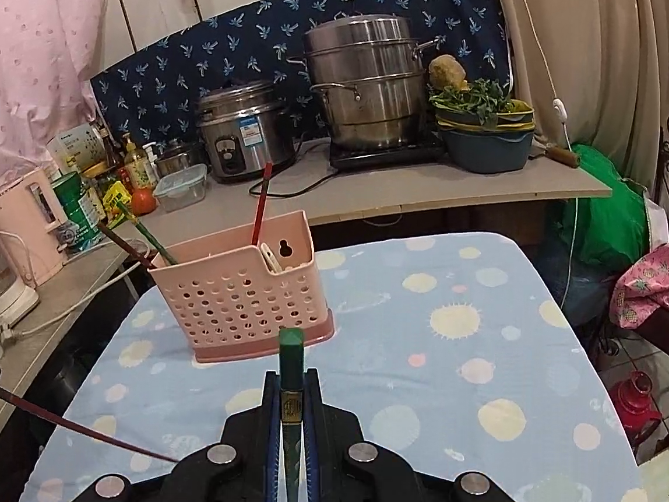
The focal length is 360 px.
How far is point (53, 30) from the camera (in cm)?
73.1
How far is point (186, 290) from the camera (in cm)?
39.0
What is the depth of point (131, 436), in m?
0.372
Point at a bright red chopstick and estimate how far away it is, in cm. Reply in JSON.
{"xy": [268, 169], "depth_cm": 38.0}
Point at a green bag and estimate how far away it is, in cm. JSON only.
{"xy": [598, 235], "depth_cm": 62.8}
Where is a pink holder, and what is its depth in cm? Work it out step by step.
Location: (229, 304)
Edge pixels: (224, 230), (257, 356)
Size in the image = √((257 − 224)² + (356 − 230)²) = 130 px
Physical size ≈ 15.6 cm
Distance from the camera = focal length × physical size / size in the image = 360 × 15.6 / 130 = 43.2 cm
